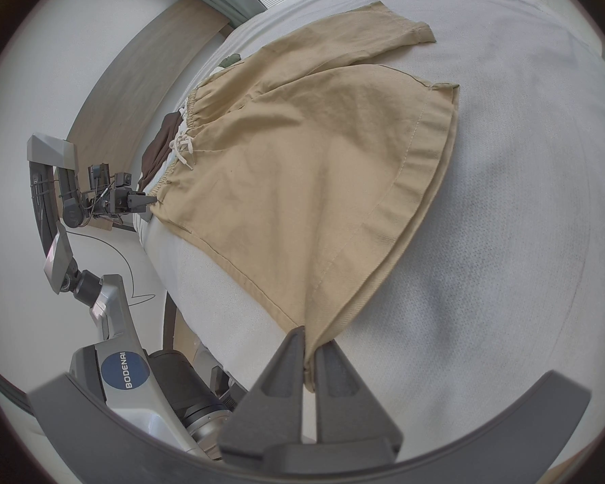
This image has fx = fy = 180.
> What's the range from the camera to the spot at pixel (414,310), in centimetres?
9.5 cm, roughly.
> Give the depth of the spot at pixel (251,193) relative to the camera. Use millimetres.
I'd say 184 mm.
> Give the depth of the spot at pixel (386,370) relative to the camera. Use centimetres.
Looks like 9.7 cm.
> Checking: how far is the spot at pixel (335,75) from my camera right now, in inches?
4.7 in, roughly.
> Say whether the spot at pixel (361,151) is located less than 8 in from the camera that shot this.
yes
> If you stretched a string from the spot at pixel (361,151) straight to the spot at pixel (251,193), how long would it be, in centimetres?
They're about 12.1 cm apart.
